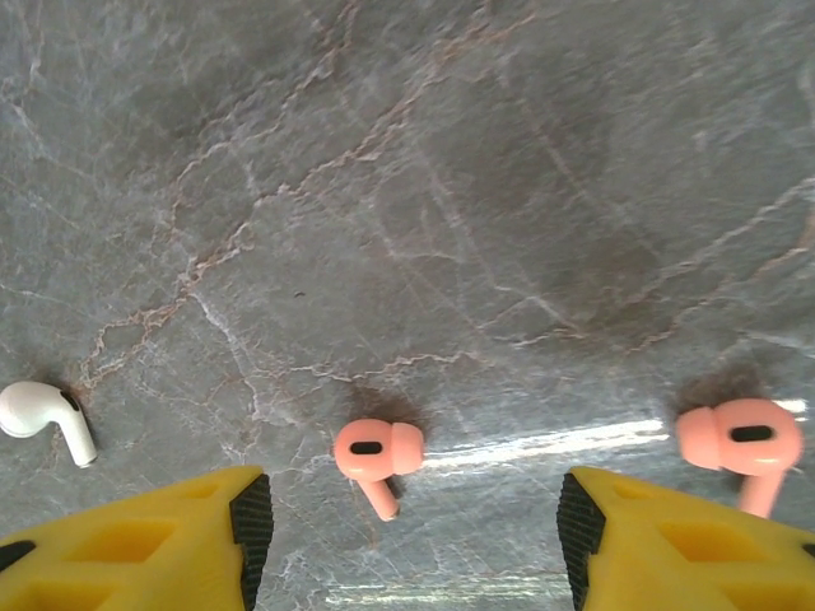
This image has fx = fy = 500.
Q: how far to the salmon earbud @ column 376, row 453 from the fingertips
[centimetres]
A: 2.8 centimetres.
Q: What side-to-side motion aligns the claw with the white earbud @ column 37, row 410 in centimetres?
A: Should be 11.1 centimetres left.
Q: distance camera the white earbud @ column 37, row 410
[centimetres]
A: Roughly 14.6 centimetres from the viewpoint.
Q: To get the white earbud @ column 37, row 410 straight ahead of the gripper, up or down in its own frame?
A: Go down.
